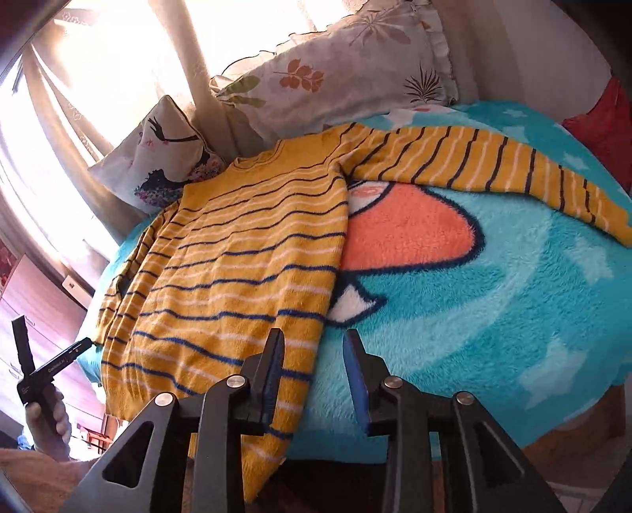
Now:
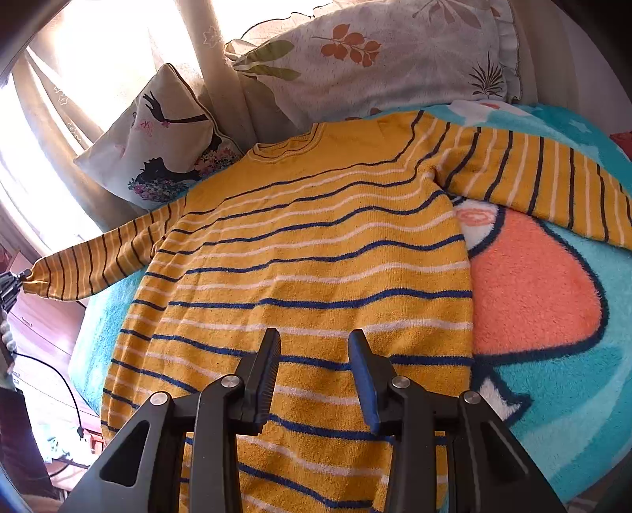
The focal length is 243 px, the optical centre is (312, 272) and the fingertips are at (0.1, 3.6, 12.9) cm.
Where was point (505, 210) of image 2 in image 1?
[394, 184]
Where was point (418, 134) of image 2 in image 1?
[342, 141]
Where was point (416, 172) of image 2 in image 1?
[329, 167]
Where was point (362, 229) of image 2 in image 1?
[286, 207]
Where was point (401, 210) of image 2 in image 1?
[315, 194]
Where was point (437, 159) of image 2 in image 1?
[345, 156]
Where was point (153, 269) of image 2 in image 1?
[154, 249]
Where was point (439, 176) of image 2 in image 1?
[344, 168]
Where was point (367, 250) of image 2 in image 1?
[286, 217]
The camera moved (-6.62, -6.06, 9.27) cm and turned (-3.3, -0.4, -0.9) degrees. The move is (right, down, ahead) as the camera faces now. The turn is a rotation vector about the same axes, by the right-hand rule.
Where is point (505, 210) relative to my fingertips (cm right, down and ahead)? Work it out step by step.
Match in image 1: (394, 184)
Lens distortion: too large to triangulate
Depth ≈ 15.1 cm
Right of the camera ≈ 16.2 cm
Down from the camera ≈ -5.1 cm
Offset = (right, down, depth) - fingertips = (16.2, -5.1, 15.1) - (0.1, 3.6, 12.9) = (16.1, -8.7, 2.2) cm
Between the fingers? no
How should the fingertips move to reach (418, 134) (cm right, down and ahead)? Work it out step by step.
Match in image 1: (342, 141)
Lens distortion: too large to triangulate
Depth ≈ 22.1 cm
Right of the camera ≈ 11.8 cm
Down from the camera ≈ -15.4 cm
Offset = (right, down, depth) - fingertips = (11.8, -15.4, 22.1) - (0.1, 3.6, 12.9) = (11.7, -19.0, 9.2) cm
Between the fingers? no
